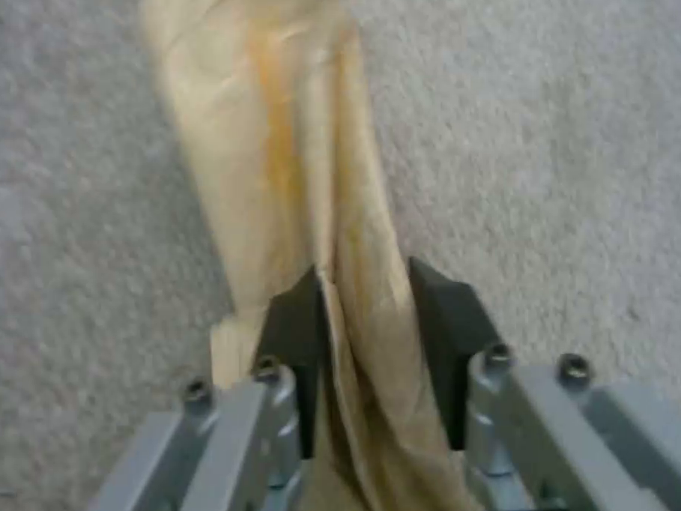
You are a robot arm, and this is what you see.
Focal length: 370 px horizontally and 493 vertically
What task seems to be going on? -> The gripper seems to be picking up or moving a crumpled, stained piece of tan paper-like material.
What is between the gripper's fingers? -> A crumpled tan, paper-like strip with orange stains is between the fingers.
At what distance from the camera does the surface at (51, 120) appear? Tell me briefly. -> Close to 12.6 centimetres.
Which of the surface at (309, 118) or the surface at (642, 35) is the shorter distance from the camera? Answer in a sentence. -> The surface at (309, 118) is in front.
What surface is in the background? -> A rough, speckled grey surface
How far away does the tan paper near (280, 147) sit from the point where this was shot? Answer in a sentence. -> It's about 13.6 centimetres away.
